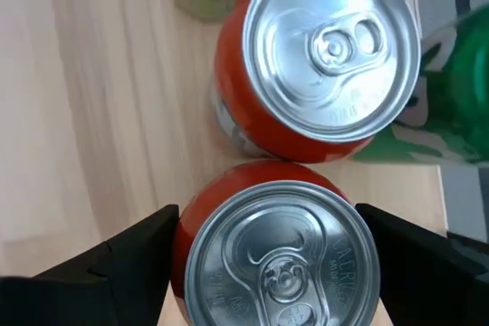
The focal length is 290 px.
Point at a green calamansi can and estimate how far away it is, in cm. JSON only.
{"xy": [465, 122], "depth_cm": 10.7}
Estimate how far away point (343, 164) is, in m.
0.22
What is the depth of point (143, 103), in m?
0.24
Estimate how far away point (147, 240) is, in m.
0.08
